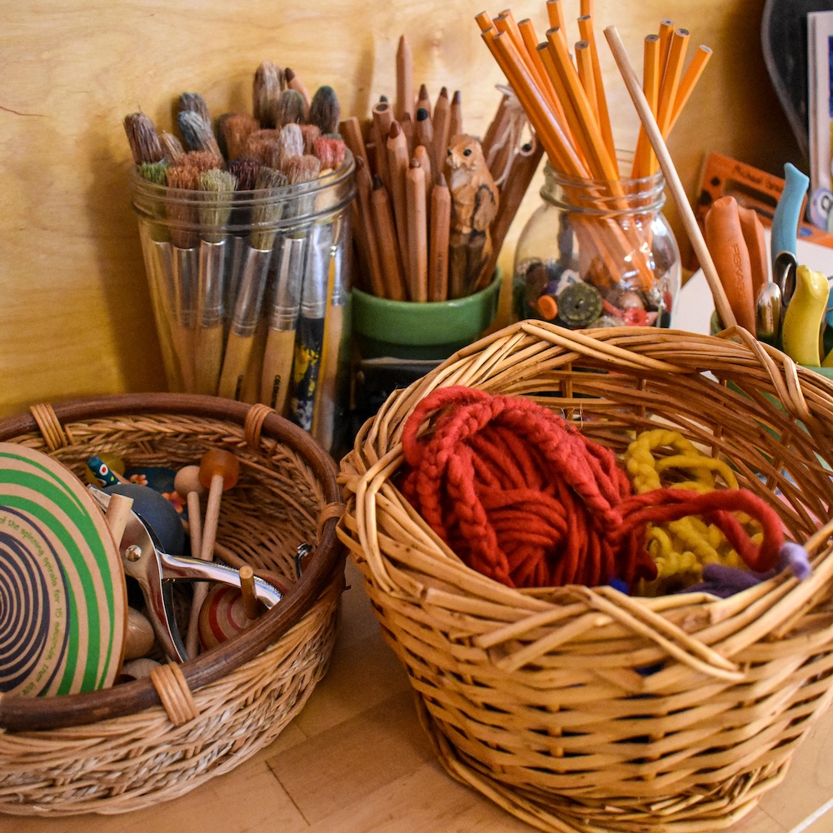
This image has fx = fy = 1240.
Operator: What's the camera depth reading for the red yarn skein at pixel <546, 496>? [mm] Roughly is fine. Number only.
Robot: 506
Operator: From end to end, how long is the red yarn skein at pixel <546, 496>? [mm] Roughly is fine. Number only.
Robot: 158
